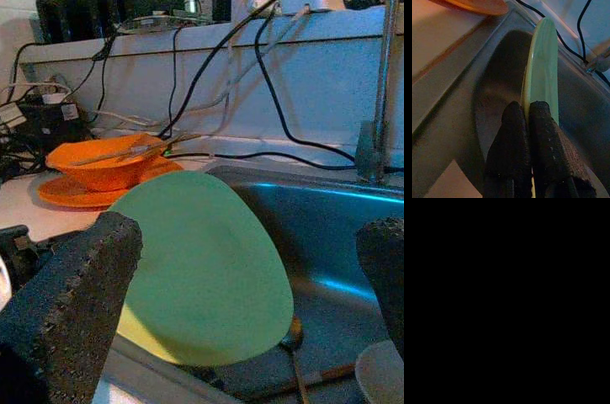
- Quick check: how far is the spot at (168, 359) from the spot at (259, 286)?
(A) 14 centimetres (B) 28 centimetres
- (A) 14 centimetres
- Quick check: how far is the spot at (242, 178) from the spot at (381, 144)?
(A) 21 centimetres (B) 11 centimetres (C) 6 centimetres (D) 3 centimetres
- (A) 21 centimetres
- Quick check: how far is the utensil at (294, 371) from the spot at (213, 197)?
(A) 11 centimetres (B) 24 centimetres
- (B) 24 centimetres
